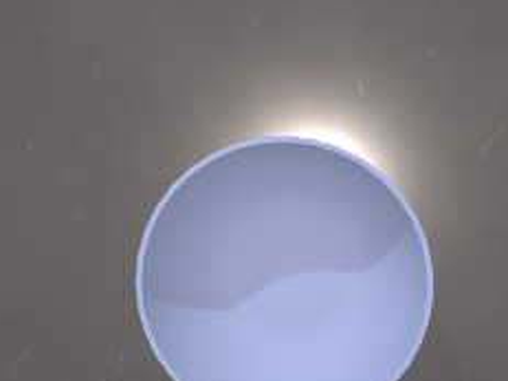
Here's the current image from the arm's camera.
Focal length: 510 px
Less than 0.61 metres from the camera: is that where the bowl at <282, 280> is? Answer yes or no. Yes.
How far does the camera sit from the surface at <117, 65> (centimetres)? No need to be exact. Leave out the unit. 31
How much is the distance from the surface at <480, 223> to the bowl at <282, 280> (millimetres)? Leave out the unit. 120
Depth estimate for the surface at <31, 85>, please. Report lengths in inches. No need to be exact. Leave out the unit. 13
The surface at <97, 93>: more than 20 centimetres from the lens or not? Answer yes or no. Yes.
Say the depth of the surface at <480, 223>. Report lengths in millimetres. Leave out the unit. 277
